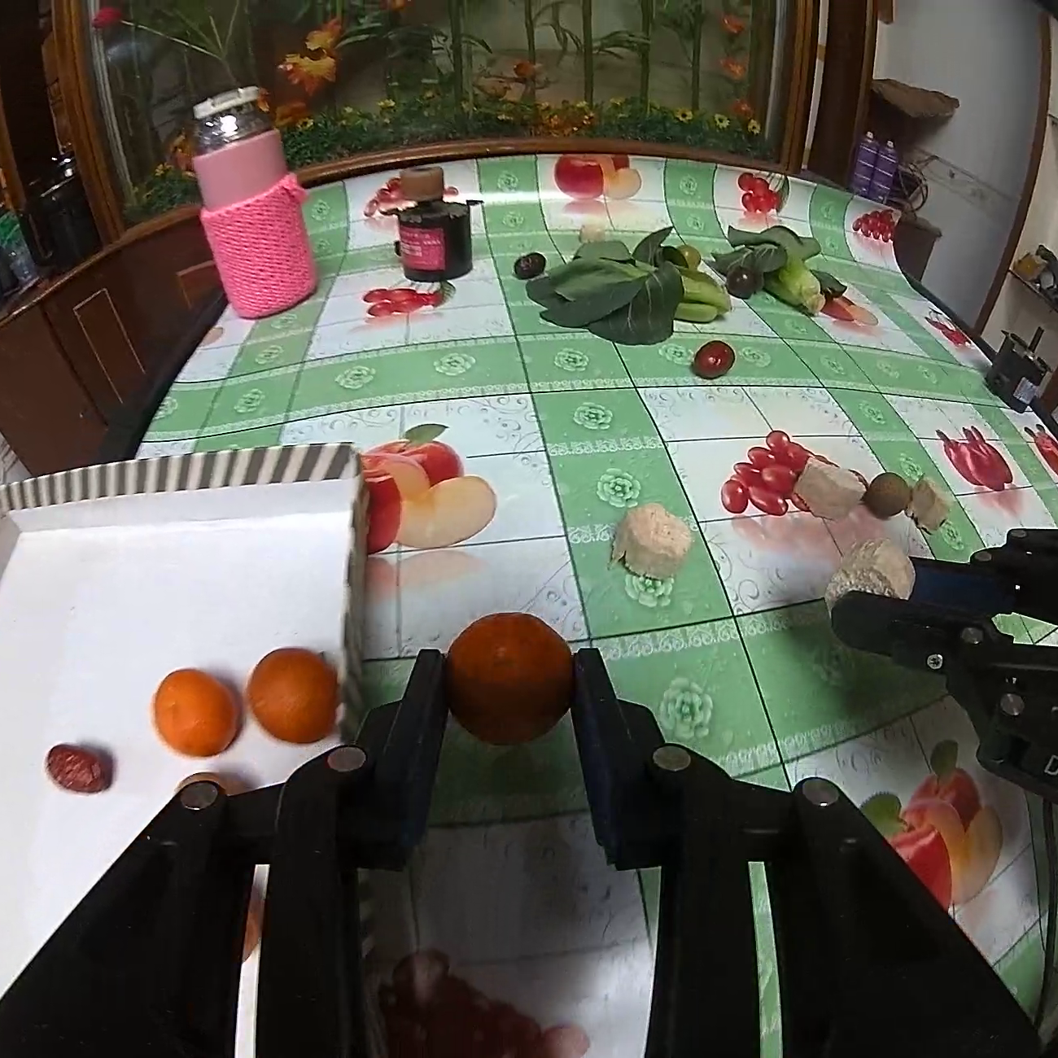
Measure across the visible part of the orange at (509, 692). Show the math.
Physical size ~ 3.2 cm
Opposite edges: (509, 613), (509, 744)
Apparent size = 744 - 613 = 131 px
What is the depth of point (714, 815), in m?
0.063
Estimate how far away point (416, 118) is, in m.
0.858
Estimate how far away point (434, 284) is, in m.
0.351
